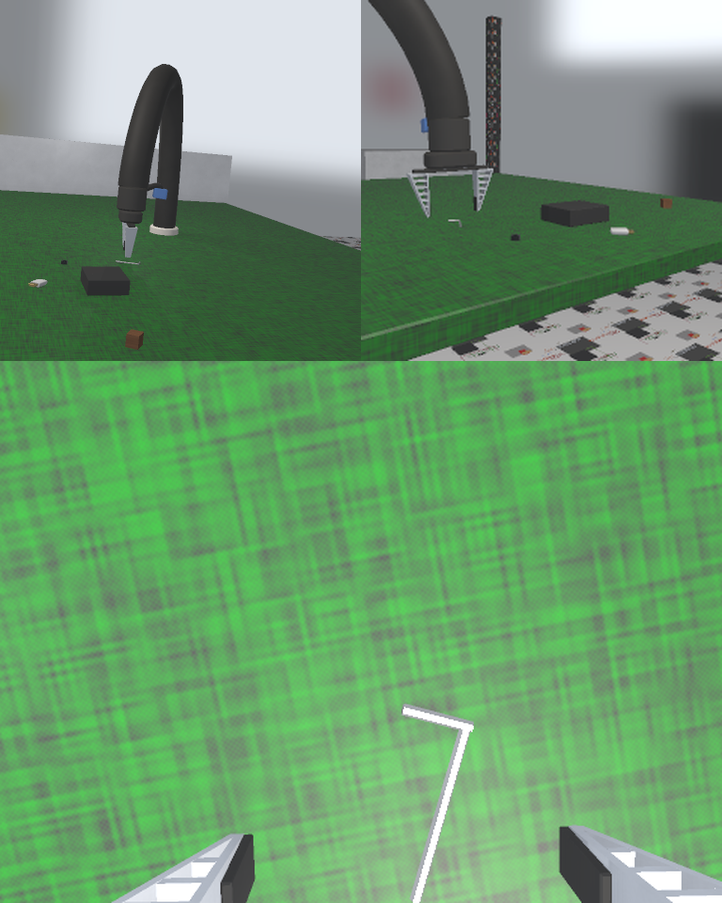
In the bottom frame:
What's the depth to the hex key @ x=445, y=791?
About 15.2 cm from the camera.
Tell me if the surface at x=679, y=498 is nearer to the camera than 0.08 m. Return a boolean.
false
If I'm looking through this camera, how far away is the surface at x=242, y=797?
It's 15.2 cm away.
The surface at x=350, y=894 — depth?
About 15.5 cm from the camera.
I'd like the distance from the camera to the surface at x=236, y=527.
Its depth is about 14.7 cm.
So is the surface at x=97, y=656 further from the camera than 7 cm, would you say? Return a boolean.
true
